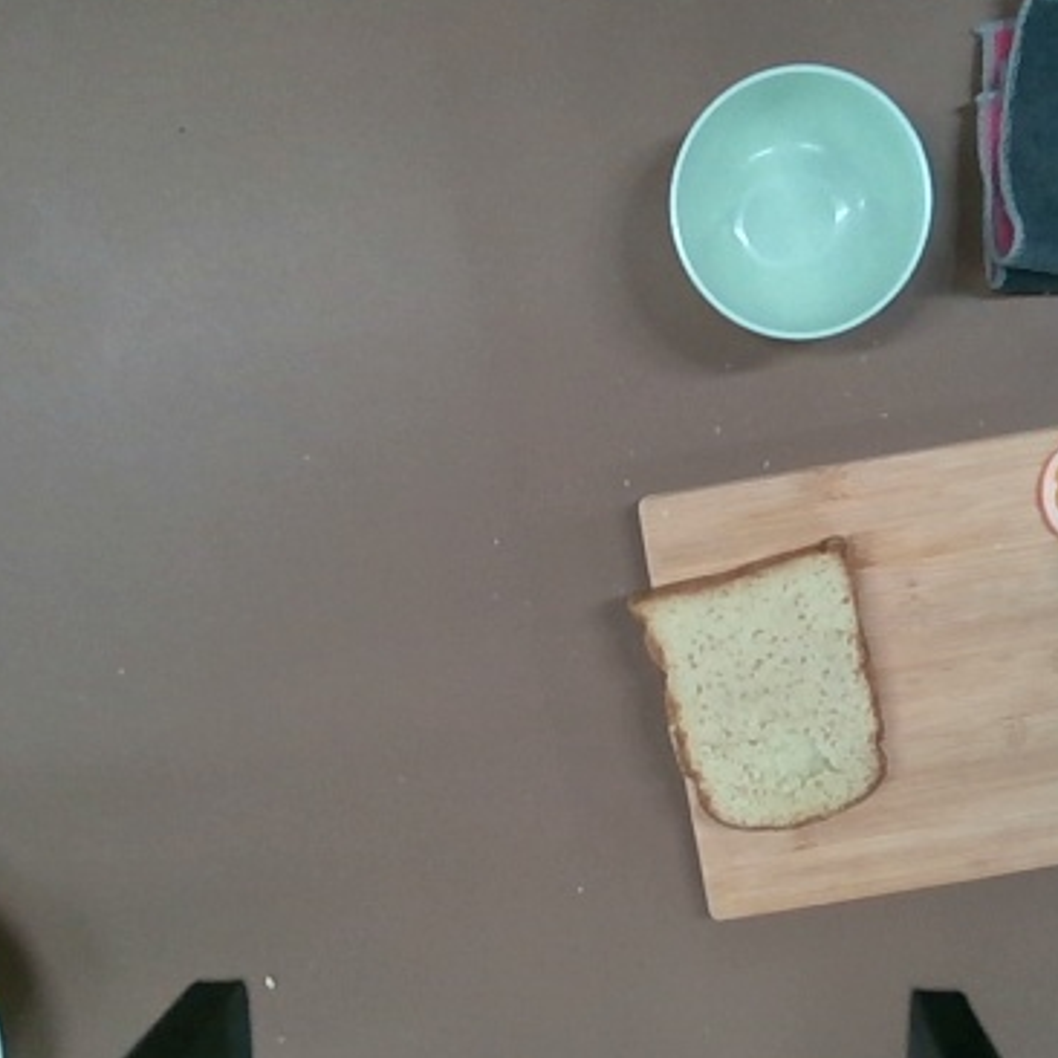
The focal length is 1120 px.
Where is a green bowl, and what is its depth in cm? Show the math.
Location: (802, 186)
Endpoints: (802, 65), (802, 339)
Size in pixels = 339 − 65 = 274 px
True size ≈ 12.2 cm
Depth = focal length × true size ÷ size in pixels = 1120 × 12.2 ÷ 274 = 49.9 cm
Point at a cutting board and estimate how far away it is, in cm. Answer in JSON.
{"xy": [998, 669], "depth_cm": 59.6}
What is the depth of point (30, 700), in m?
0.608
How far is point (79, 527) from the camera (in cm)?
59.0
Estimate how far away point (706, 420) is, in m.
0.583
